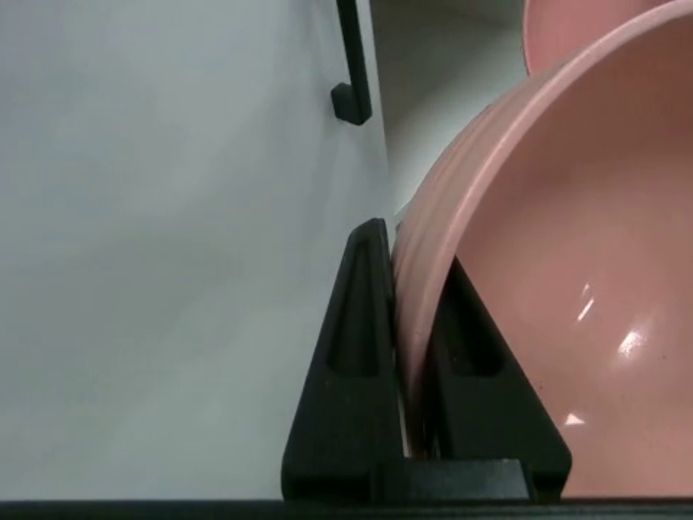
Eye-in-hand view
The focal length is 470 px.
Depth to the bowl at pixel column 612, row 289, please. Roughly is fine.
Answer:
About 16 centimetres.
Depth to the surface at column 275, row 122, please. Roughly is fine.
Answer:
About 23 centimetres.
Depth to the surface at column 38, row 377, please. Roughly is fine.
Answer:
About 20 centimetres.
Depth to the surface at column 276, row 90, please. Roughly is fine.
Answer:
About 22 centimetres.
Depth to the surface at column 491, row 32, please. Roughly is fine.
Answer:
About 62 centimetres.
